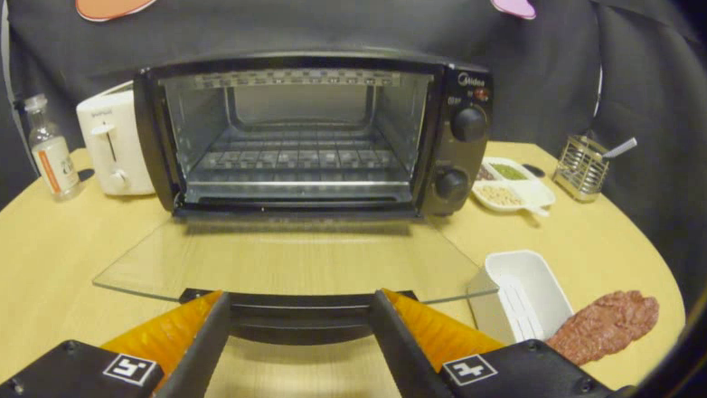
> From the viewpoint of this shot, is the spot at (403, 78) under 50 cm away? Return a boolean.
True
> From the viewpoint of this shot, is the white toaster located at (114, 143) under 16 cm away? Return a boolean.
False
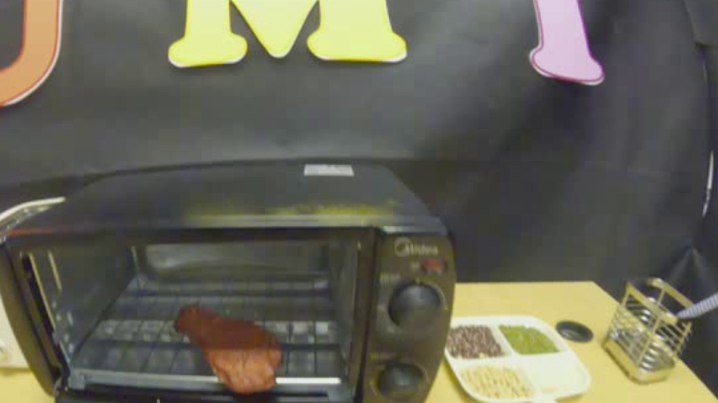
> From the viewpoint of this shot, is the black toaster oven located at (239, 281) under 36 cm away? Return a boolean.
False
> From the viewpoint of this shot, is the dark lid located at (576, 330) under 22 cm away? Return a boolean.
False
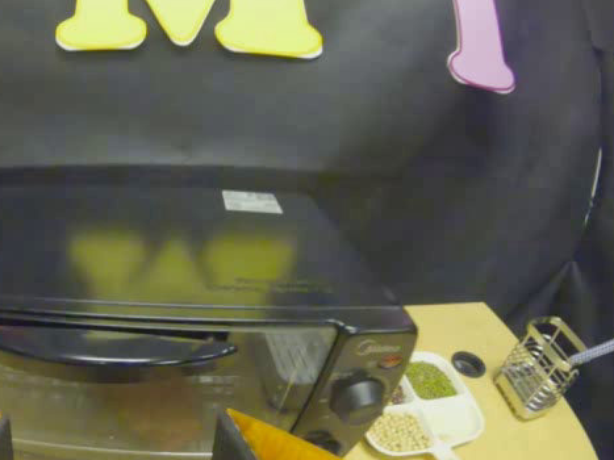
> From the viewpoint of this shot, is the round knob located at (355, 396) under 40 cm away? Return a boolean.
True
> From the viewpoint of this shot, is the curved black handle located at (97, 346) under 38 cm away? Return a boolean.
True
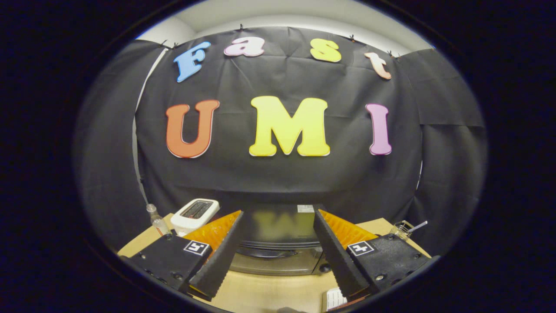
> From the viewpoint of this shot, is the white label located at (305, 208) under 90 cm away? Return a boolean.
True
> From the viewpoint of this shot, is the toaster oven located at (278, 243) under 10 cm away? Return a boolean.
False
